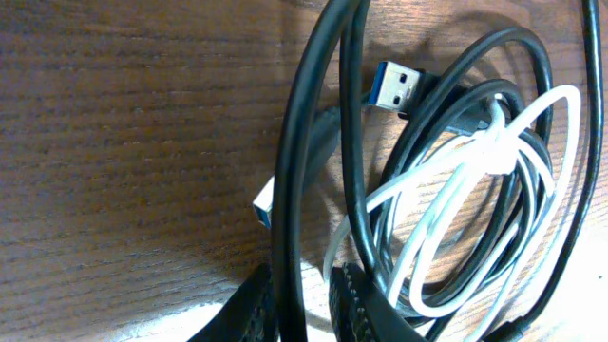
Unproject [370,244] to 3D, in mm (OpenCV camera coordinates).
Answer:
(18, 20, 86)

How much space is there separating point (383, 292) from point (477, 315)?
108 mm

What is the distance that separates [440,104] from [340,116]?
33 mm

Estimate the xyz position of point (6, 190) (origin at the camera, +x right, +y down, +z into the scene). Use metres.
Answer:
(-0.061, 0.004, 0.062)

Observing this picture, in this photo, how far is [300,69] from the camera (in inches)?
2.52

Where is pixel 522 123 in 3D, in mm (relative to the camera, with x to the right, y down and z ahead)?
(70, -15, 99)

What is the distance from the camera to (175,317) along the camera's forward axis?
0.087m

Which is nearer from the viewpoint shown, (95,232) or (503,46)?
(95,232)

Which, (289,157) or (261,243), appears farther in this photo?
(261,243)

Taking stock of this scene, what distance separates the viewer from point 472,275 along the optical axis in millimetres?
134

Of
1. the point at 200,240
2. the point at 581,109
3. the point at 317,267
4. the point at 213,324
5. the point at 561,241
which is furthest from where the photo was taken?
the point at 561,241

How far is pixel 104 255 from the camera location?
2.91 inches

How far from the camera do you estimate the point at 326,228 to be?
0.101m

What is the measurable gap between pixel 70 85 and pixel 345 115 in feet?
0.196

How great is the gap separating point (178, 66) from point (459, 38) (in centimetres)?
8.8

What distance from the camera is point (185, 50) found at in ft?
0.224

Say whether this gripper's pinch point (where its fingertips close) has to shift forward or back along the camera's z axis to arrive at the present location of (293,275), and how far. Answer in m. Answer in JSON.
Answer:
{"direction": "back", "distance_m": 0.024}

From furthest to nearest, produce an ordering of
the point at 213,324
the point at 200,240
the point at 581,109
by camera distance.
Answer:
the point at 581,109, the point at 200,240, the point at 213,324

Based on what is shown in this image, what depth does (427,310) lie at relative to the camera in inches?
4.63

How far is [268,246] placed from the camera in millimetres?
93

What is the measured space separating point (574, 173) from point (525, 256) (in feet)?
0.185

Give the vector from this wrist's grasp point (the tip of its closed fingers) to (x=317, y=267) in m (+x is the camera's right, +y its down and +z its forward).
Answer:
(0.005, -0.001, 0.009)

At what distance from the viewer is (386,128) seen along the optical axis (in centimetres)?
9.9

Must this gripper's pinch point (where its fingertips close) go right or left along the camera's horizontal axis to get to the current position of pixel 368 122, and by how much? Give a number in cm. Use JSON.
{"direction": "right", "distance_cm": 2.0}

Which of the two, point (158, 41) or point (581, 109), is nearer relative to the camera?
point (158, 41)

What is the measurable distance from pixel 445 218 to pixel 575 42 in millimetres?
105

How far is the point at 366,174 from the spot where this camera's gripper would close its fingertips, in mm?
39
